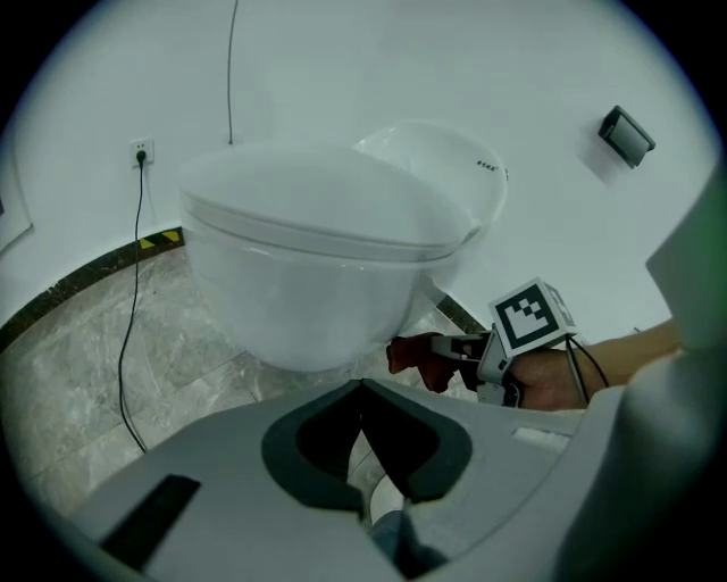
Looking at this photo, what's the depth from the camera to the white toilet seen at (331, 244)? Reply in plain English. The white toilet seen at (331, 244) has a depth from the camera of 10.9 centimeters.
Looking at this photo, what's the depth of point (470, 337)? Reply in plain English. Point (470, 337) has a depth from the camera of 19.4 centimeters.
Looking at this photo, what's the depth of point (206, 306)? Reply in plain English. Point (206, 306) has a depth from the camera of 43.3 centimeters.
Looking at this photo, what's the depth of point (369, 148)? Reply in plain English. Point (369, 148) has a depth from the camera of 39.6 centimeters.
